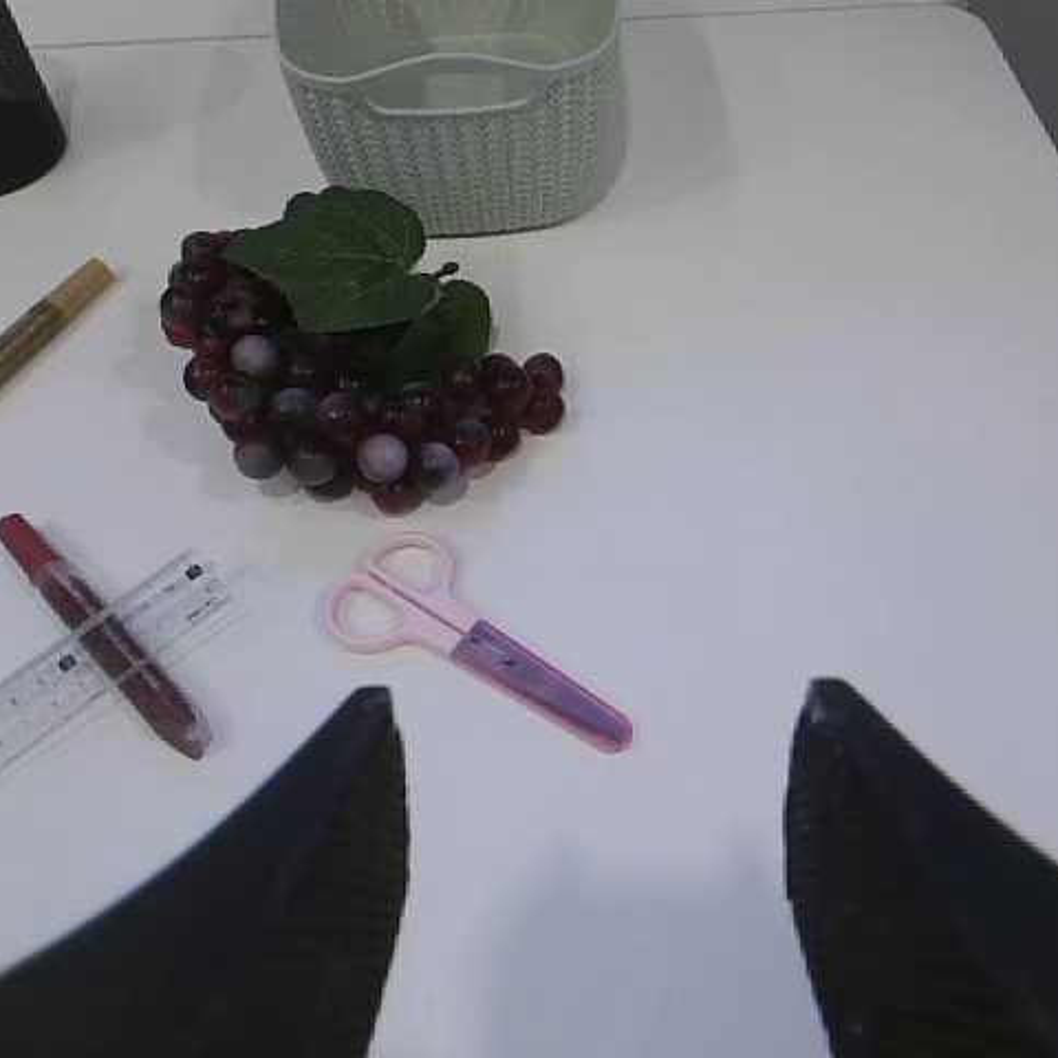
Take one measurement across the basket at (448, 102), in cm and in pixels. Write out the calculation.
Physical size ≈ 14.5 cm
Edge pixels: (300, 119), (624, 119)
Apparent size = 624 - 300 = 324 px
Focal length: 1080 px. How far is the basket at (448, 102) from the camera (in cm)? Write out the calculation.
Depth = focal length · physical size / apparent size = 1080 · 14.5 / 324 = 48.3 cm
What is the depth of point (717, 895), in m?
0.328
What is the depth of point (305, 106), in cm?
46.9
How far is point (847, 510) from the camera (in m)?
0.419
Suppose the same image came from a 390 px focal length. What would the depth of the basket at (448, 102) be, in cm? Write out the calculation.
Depth = focal length · physical size / apparent size = 390 · 14.5 / 324 = 17.5 cm
